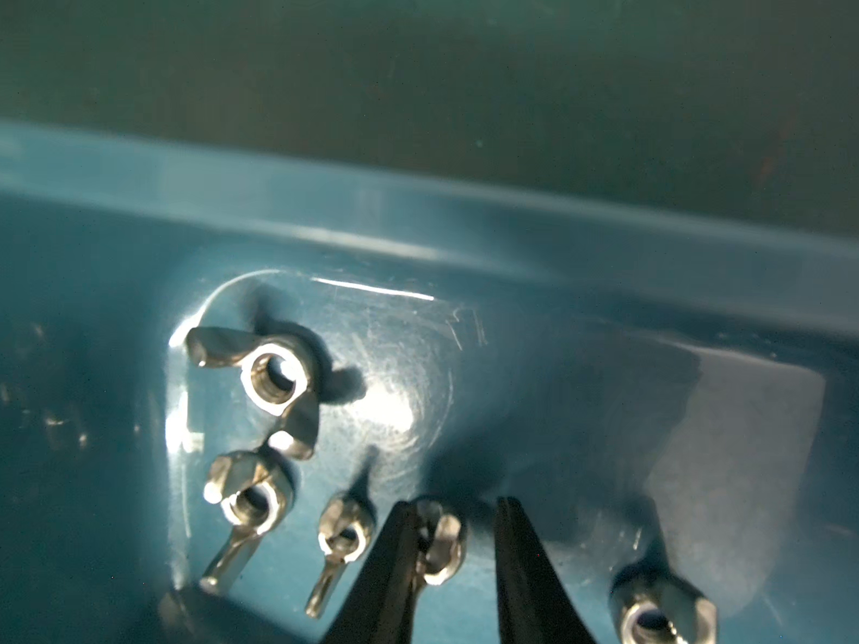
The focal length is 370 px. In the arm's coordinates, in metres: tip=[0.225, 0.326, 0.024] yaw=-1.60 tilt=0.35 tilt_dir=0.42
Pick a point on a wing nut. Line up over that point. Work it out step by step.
Wing nut: at (438, 542)
Where the gripper would land: (448, 535)
Offset right in the image: about -0.002 m
Offset up in the image: about 0.001 m
Image right, in the arm's axes = (cos(yaw), sin(yaw)) = (cos(-1.60), sin(-1.60)) = (-0.029, -1.000)
Image up, in the arm's axes = (-sin(yaw), cos(yaw)) = (1.000, -0.029)
Move = offset right * image right + offset up * image up = -0.002 * (-0.029, -1.000) + 0.001 * (1.000, -0.029) = (0.001, 0.002) m
Goal = tip + move = (0.225, 0.326) + (0.001, 0.002) = (0.226, 0.328) m
Distance to move = sqrt(0.001^2 + 0.002^2) = 0.002 m
Lined up before the move (within 0.02 m)? 0.002 < 0.02, so yes
